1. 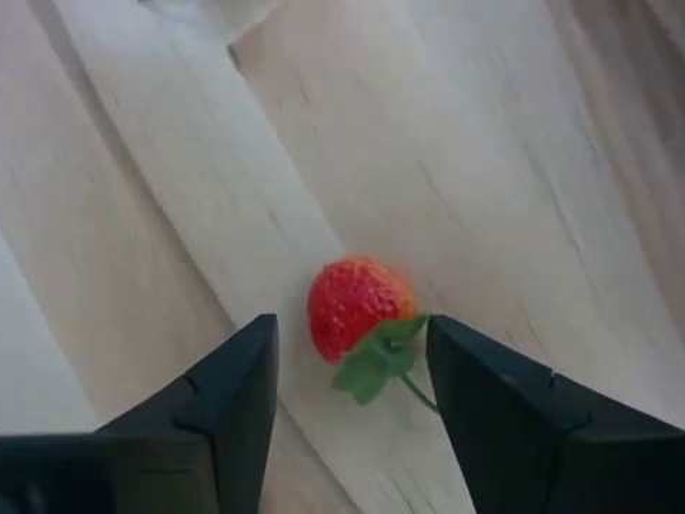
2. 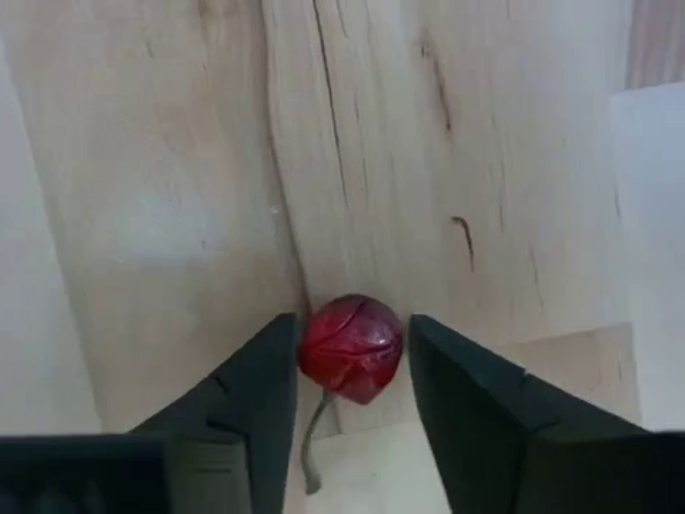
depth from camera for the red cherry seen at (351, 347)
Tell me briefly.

About 9.9 centimetres.

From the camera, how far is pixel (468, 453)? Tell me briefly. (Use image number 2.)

About 7.7 centimetres.

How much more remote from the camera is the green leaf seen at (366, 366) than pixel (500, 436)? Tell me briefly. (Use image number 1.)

3.9 centimetres behind.

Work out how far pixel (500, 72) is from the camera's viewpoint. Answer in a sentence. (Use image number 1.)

I'd say 11.2 centimetres.

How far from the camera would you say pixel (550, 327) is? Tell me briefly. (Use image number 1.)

Maybe 11.2 centimetres.

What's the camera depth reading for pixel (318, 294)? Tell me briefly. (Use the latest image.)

Approximately 11.0 centimetres.

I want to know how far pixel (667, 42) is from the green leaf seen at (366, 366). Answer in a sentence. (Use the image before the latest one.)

The distance is about 10.1 centimetres.

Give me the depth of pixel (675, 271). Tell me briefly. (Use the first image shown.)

Estimated at 10.7 centimetres.

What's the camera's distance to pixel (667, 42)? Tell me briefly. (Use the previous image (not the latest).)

Estimated at 10.6 centimetres.

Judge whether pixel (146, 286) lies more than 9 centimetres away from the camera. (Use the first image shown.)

yes

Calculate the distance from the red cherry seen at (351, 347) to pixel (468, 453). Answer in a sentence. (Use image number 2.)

I get 3.1 centimetres.

